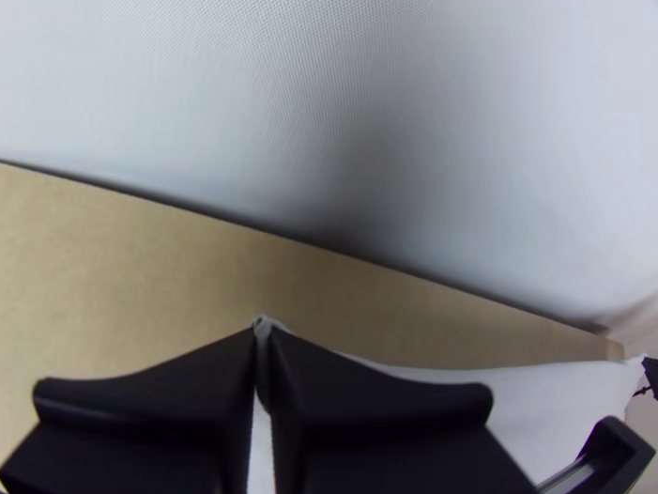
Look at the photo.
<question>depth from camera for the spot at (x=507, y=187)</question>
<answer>roughly 17.5 centimetres</answer>
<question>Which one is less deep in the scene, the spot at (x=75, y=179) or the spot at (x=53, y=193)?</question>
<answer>the spot at (x=53, y=193)</answer>
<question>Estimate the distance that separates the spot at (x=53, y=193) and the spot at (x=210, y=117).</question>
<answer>roughly 10.0 centimetres</answer>
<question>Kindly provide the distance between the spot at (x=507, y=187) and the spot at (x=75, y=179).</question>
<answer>roughly 26.3 centimetres</answer>
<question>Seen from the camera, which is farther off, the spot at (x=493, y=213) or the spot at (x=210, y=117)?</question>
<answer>the spot at (x=493, y=213)</answer>
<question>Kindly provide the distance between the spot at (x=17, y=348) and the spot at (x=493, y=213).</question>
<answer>roughly 28.0 centimetres</answer>
